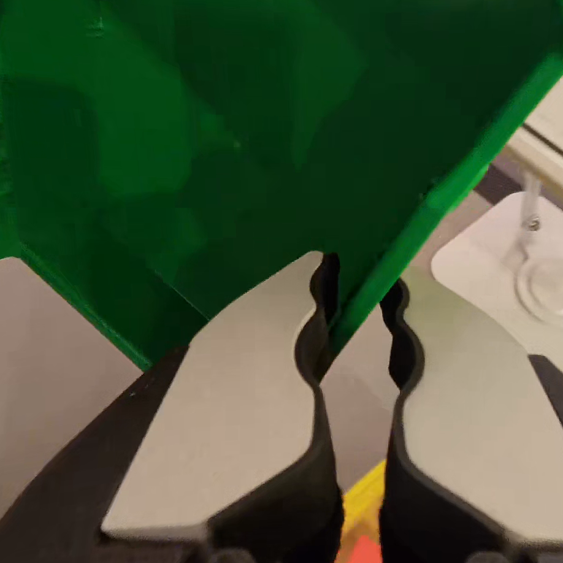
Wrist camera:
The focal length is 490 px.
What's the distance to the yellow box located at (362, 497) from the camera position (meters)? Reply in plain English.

Estimated at 0.337 m.

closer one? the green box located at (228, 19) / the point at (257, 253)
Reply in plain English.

The green box located at (228, 19) is in front.

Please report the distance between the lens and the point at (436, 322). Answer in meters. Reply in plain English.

It's 0.096 m away.

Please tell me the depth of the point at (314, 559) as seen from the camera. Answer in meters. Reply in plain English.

I'd say 0.350 m.

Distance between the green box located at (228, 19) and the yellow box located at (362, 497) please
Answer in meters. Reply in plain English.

roughly 0.298 m

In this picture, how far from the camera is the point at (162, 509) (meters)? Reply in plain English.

Roughly 0.067 m from the viewpoint.

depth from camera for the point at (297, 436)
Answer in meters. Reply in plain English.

Its depth is about 0.075 m.

